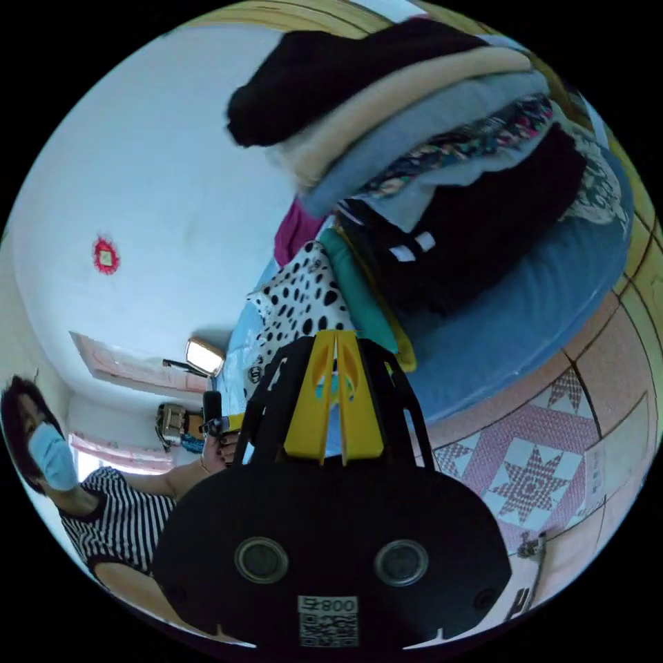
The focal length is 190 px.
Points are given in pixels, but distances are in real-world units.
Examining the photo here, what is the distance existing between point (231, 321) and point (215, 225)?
0.851 m

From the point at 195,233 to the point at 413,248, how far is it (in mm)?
1281

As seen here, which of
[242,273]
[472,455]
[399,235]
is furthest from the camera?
[242,273]

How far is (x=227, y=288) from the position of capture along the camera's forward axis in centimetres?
128.0

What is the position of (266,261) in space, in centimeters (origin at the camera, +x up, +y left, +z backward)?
(50.8, 45.7, -120.8)

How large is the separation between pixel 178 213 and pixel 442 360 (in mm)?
1390

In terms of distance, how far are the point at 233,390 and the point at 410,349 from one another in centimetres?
142.0

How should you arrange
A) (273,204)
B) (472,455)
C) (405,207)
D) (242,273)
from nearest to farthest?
(405,207)
(472,455)
(273,204)
(242,273)

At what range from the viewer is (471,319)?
25.1 cm

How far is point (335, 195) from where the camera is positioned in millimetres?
137

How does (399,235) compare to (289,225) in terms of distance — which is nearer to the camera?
(399,235)

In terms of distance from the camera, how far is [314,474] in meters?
0.047

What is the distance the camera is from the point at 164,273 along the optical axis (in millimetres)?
1004

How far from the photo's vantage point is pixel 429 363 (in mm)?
295

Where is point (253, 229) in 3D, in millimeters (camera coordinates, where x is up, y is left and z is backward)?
(647, 493, -1008)

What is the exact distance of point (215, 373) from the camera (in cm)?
183.8

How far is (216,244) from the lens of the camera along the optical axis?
1001mm

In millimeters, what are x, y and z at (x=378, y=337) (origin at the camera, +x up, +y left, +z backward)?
(-1, -67, -289)

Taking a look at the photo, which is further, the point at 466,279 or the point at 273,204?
the point at 273,204

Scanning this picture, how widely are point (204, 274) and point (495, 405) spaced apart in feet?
5.926

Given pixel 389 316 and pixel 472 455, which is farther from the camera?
pixel 472 455

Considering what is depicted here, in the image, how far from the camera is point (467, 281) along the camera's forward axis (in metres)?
0.207

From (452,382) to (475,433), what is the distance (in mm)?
638
